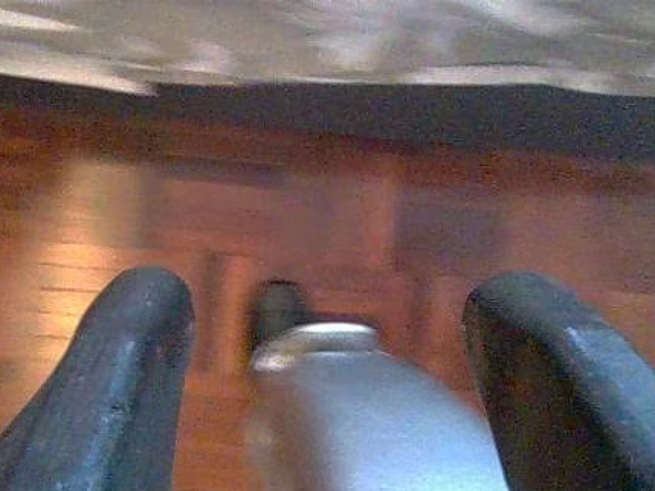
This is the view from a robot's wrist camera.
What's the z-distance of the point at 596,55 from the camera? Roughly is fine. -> 0.38 metres
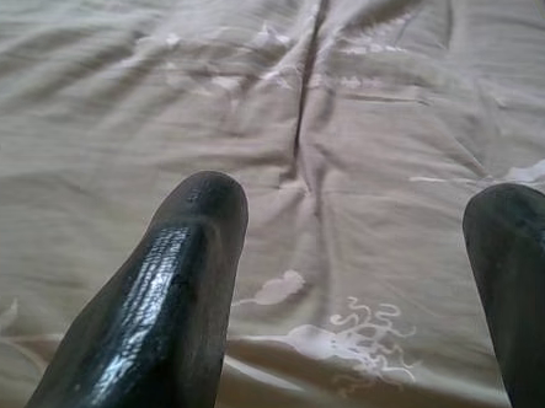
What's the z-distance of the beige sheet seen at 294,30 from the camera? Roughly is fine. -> 0.43 metres
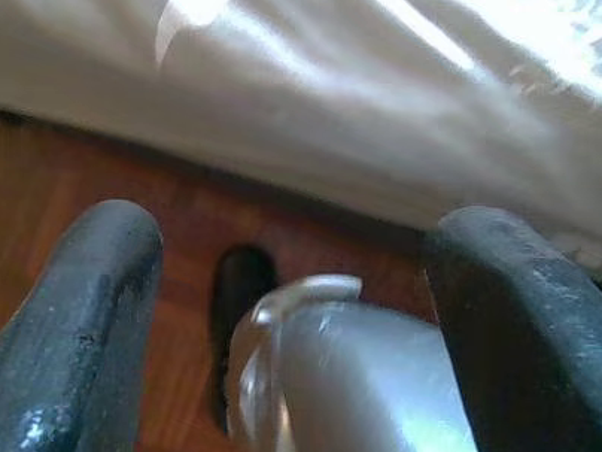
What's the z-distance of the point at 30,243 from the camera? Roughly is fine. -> 0.62 metres
